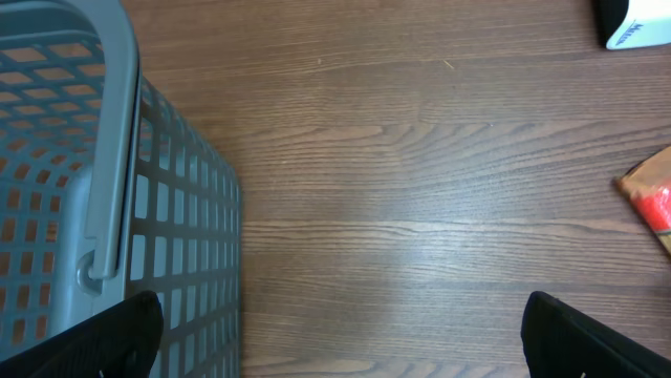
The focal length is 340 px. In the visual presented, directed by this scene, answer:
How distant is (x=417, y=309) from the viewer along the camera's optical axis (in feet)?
1.312

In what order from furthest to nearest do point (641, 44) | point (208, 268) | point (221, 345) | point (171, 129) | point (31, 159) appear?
point (641, 44), point (31, 159), point (221, 345), point (208, 268), point (171, 129)

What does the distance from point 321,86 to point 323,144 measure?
0.082 meters

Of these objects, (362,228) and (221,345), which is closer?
(221,345)

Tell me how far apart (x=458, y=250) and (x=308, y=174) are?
0.207 m

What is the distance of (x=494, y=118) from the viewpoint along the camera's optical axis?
0.428 m

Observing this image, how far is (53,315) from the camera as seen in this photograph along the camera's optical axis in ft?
1.362

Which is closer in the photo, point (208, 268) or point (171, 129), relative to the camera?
point (171, 129)

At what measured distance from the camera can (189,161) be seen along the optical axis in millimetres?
277

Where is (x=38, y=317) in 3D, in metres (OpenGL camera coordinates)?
(-0.352, -0.149, -0.396)

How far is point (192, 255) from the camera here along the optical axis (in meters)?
0.274

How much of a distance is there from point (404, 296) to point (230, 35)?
1.427ft

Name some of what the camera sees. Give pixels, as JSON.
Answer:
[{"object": "grey mesh basket", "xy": [179, 210]}]

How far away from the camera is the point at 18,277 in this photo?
1.238ft

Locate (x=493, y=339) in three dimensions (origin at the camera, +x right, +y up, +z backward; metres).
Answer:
(0.177, -0.169, -0.384)

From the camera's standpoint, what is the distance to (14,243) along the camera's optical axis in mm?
376

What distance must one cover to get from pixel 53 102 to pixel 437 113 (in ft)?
1.321

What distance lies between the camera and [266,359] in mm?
412
